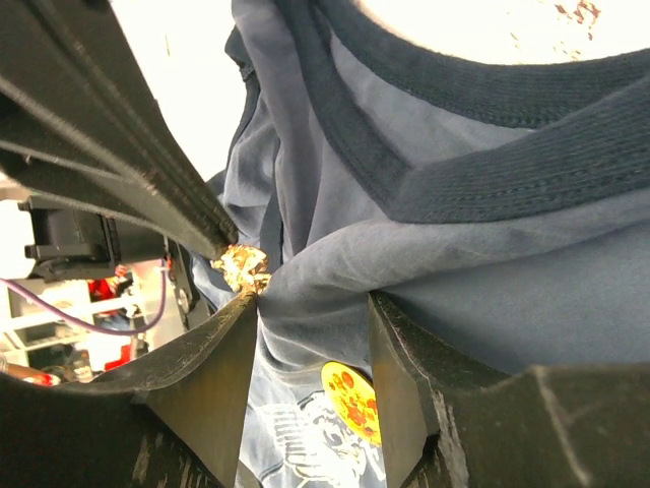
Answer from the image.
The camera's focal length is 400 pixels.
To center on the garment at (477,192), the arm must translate right.
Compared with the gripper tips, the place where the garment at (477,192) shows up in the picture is higher.
